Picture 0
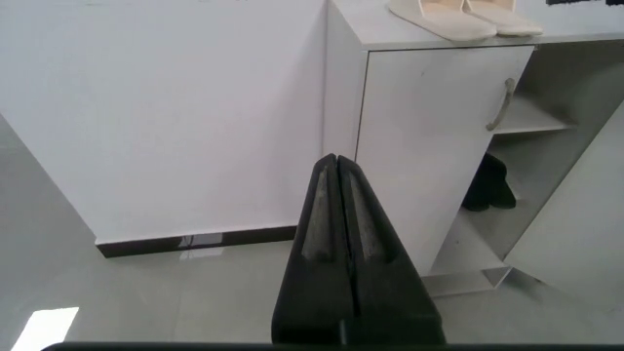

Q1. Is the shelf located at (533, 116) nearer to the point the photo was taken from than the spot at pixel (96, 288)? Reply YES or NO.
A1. YES

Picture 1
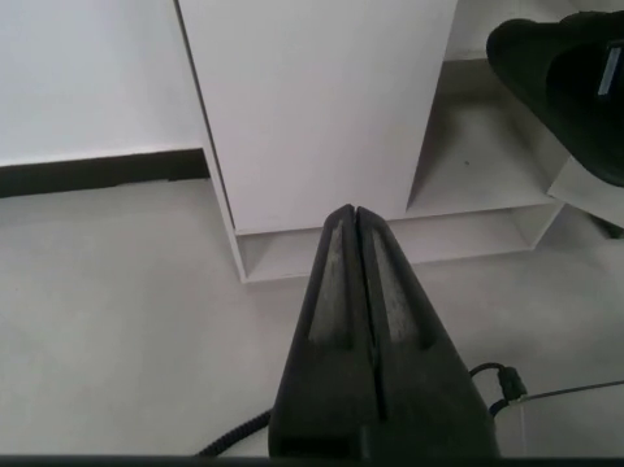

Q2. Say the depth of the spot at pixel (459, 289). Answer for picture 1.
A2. 604 millimetres

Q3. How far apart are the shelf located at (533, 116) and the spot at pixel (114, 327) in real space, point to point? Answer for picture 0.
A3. 995 millimetres

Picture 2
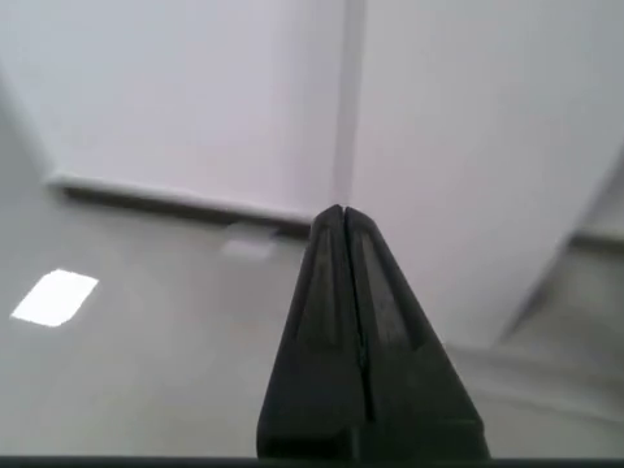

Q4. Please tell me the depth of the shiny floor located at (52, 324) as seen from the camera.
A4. 739 millimetres

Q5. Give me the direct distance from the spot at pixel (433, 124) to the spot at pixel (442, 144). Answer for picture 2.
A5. 19 millimetres

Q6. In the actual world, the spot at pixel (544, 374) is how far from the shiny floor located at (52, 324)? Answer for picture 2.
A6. 793 millimetres

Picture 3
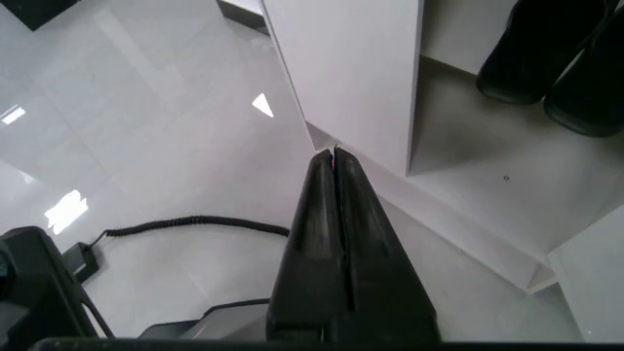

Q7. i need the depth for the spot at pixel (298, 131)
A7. 793 millimetres

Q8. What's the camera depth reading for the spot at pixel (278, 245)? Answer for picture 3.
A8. 651 millimetres

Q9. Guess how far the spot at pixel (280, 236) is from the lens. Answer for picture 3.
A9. 659 millimetres

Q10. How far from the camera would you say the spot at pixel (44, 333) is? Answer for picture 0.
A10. 743 millimetres

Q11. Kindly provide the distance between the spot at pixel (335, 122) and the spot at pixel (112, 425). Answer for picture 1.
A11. 429 millimetres

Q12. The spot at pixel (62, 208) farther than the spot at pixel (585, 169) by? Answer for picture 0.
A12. 427 millimetres

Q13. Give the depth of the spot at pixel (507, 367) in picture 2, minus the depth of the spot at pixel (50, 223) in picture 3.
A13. -247 millimetres

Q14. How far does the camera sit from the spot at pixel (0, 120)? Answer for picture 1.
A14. 619 millimetres

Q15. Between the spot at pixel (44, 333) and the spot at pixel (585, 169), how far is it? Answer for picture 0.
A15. 1189 millimetres

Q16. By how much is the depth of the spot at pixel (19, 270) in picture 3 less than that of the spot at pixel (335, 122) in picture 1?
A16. 115 millimetres

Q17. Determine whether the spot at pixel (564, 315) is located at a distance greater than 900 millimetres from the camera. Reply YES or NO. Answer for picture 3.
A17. NO

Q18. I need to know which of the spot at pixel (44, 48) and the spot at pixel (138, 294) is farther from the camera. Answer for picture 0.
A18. the spot at pixel (138, 294)

